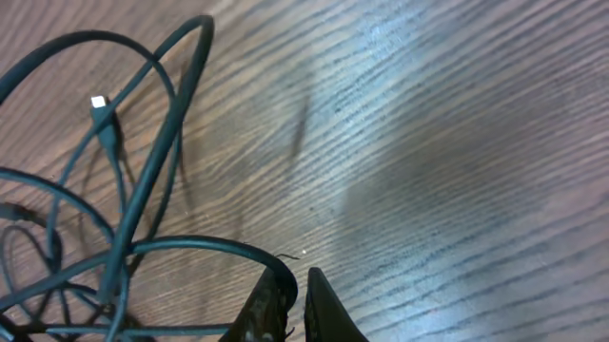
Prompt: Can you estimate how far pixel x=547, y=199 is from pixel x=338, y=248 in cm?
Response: 9.9 centimetres

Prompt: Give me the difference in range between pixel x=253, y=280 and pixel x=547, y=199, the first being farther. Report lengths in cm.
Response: 5.4 centimetres

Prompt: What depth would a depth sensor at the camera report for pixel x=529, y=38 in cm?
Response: 12.6 centimetres

